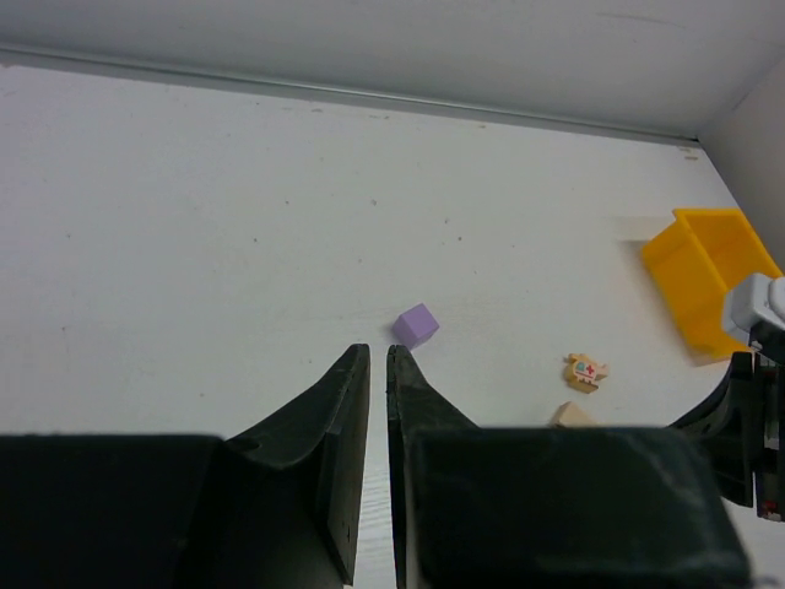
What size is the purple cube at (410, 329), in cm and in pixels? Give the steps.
True span ≈ 3.6 cm
Edge pixels: (399, 338), (430, 314)
Span in pixels = √((430 − 399)² + (338 − 314)²) = 39 px
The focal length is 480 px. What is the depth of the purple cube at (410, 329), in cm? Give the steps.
Depth = focal length × true span ÷ span in pixels = 480 × 3.6 ÷ 39 = 44.3 cm
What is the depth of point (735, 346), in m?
0.53
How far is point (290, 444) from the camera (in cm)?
7.3
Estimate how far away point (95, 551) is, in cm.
2.9
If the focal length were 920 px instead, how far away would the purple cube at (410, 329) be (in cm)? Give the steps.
Depth = focal length × true span ÷ span in pixels = 920 × 3.6 ÷ 39 = 84.9 cm
